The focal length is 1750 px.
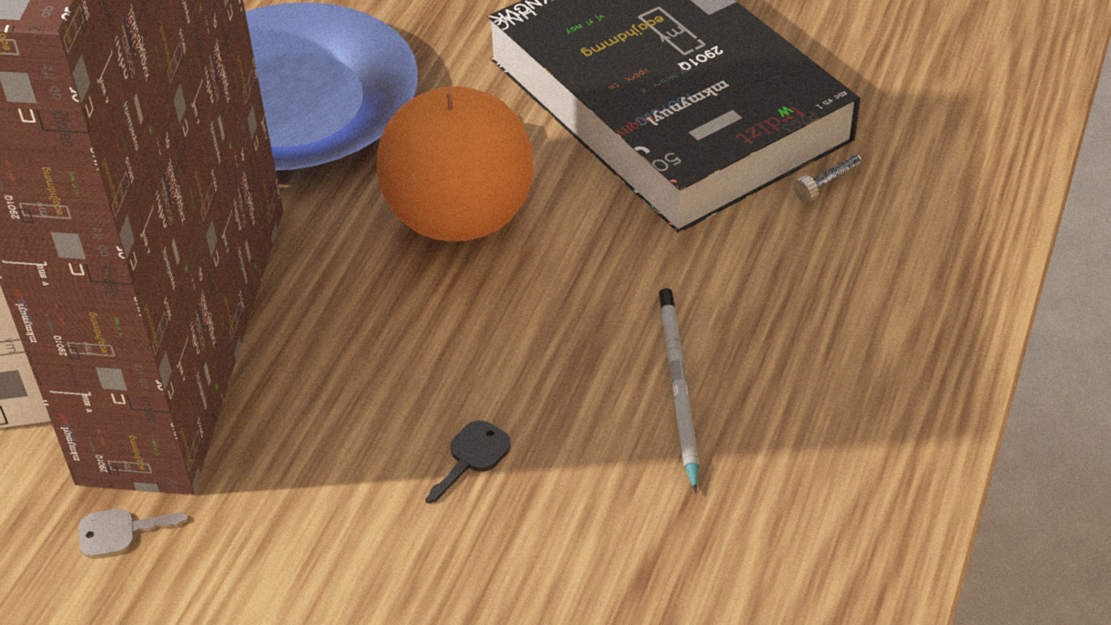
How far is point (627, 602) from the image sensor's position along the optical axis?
779 mm

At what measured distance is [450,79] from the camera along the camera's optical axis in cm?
102.8

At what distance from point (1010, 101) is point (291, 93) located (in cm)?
41.6

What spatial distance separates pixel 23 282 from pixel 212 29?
154mm

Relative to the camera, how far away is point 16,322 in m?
0.745

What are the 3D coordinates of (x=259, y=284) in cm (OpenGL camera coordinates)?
(-15.5, 1.5, -91.4)

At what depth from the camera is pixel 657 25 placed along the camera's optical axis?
3.301 ft

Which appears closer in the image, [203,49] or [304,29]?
[203,49]

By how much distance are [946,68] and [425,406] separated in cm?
38.7

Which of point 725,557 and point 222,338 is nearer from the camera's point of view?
point 725,557

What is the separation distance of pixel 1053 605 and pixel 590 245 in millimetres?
817

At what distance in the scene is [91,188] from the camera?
68.0cm

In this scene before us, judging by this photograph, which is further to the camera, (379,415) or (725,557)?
(379,415)

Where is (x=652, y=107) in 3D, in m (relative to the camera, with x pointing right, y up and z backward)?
(0.053, 0.113, -0.958)

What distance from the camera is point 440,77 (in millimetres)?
1029

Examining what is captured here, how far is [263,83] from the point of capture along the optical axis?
1.023m

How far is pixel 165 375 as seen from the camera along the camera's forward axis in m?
0.770
